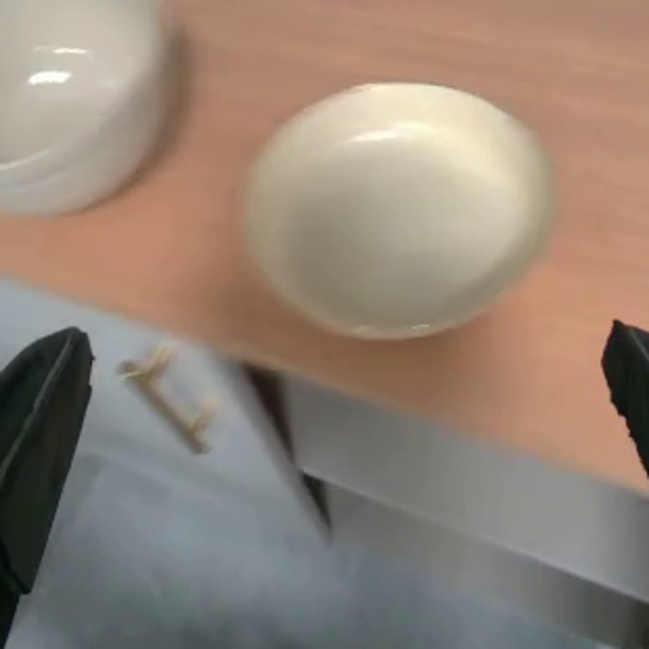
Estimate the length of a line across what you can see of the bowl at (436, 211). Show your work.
True size ~ 14.6 cm
Edges: (245, 211), (551, 211)
Size in the image = 551 - 245 = 306 px
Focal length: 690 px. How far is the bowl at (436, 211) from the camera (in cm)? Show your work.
Distance = focal length * true size / size in the image = 690 * 14.6 / 306 = 32.9 cm
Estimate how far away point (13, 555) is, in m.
0.09
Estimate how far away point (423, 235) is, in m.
0.34
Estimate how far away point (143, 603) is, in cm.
107.4
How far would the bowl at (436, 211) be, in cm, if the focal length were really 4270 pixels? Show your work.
Distance = focal length * true size / size in the image = 4270 * 14.6 / 306 = 203.7 cm
